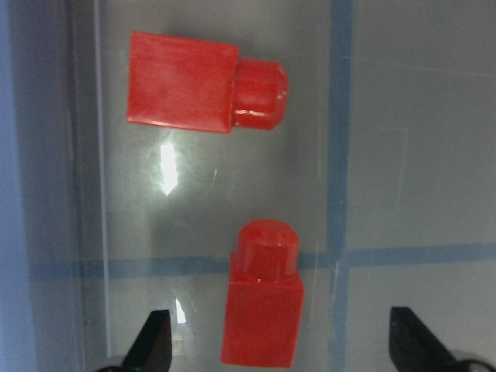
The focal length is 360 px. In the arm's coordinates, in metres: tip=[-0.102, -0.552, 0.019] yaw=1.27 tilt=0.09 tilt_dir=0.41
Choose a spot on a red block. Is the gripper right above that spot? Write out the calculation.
Red block: at (261, 305)
Spot straight below the gripper: (277, 316)
Gap right in the picture: about -0.008 m
Gap up in the picture: about 0.012 m
Picture right, in the arm's axes = (cos(yaw), sin(yaw)) = (cos(1.27), sin(1.27)) = (0.296, 0.955)
Picture up, in the arm's axes = (-sin(yaw), cos(yaw)) = (-0.955, 0.296)
Move = gap right * picture right + gap up * picture up = -0.008 * (0.296, 0.955) + 0.012 * (-0.955, 0.296) = (-0.014, -0.004) m
New position = tip + move = (-0.102, -0.552) + (-0.014, -0.004) = (-0.116, -0.556) m
Distance to move = sqrt((-0.014)^2 + (-0.004)^2) = 0.015 m
Lined up (within 0.02 m)? 0.015 < 0.02, so yes
